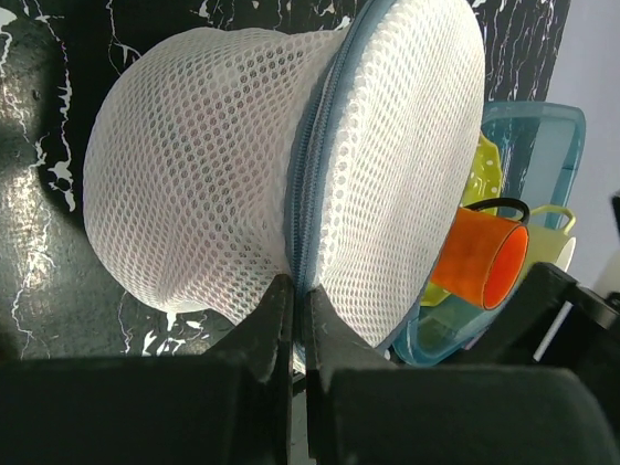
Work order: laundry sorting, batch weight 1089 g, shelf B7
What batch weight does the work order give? 1089 g
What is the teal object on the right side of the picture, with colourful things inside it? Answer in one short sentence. It is a see-through teal plastic tub.
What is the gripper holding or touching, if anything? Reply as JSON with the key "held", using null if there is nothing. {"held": "white mesh bag"}
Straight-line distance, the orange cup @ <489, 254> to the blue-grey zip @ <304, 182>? 302 millimetres.
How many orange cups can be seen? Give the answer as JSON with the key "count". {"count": 1}
